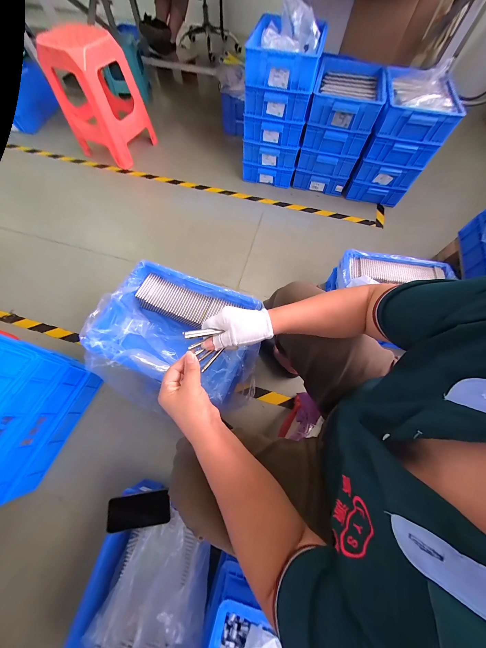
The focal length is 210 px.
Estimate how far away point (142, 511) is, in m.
0.560
